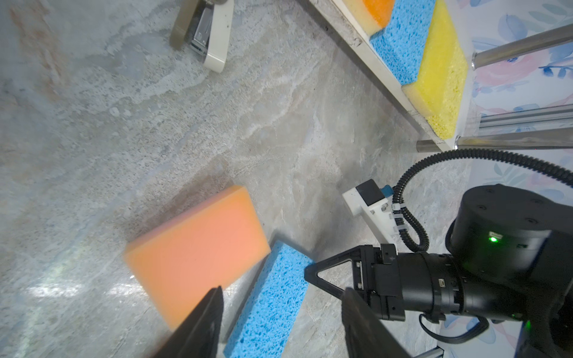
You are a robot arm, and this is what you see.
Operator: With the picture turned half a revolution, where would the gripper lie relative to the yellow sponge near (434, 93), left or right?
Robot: right
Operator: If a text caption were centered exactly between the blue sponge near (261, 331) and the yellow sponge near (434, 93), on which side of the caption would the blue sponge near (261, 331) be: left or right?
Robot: left
